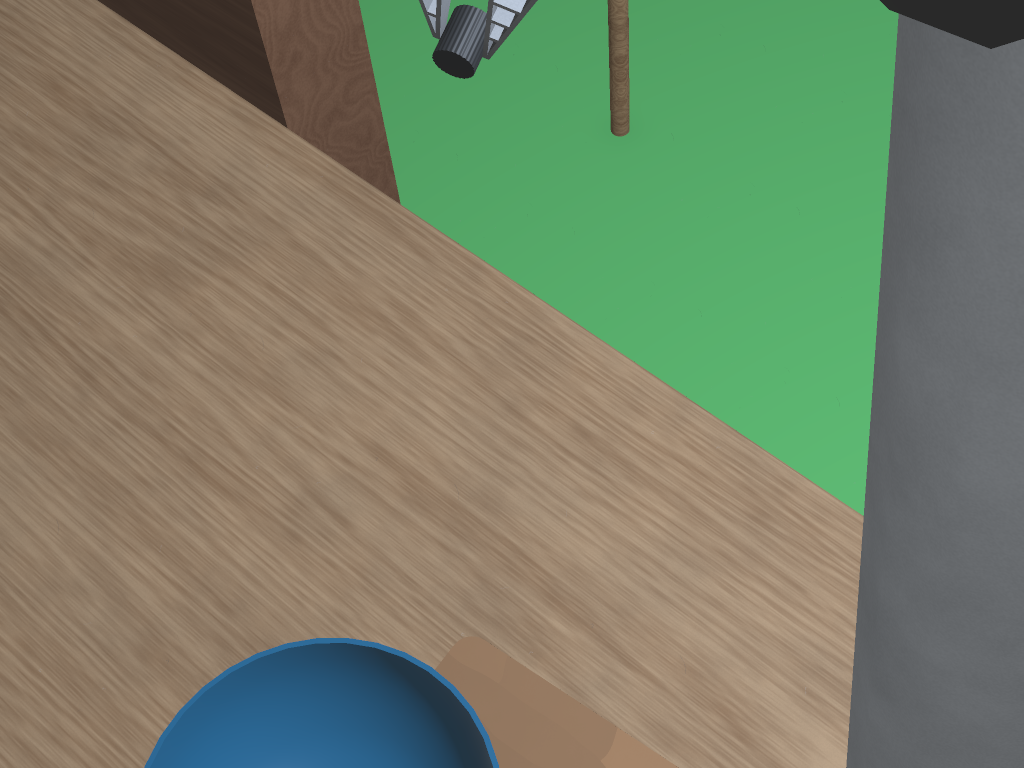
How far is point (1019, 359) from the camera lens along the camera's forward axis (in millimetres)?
290

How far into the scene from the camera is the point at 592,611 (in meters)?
0.89

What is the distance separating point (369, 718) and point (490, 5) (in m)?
0.41

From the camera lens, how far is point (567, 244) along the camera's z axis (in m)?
2.15

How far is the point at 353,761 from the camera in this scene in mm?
846

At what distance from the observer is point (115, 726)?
34.45 inches

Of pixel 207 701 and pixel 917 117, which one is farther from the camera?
pixel 207 701

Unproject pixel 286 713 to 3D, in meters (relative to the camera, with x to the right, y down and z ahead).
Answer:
(-0.124, 0.181, 0.839)

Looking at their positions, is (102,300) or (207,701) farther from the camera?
(102,300)

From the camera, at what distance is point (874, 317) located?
2051mm

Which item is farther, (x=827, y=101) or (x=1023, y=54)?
(x=827, y=101)

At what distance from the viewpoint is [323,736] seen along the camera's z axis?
33.30 inches

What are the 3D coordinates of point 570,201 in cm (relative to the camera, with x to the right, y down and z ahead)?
(8.4, -26.2, 219.5)

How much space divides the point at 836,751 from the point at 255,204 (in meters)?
0.54

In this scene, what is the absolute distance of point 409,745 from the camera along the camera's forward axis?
83.6 centimetres

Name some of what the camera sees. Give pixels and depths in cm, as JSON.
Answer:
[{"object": "cap", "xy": [461, 42], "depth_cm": 65.5}]

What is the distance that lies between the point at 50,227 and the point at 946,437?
2.867ft

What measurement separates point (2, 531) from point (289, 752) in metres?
0.25
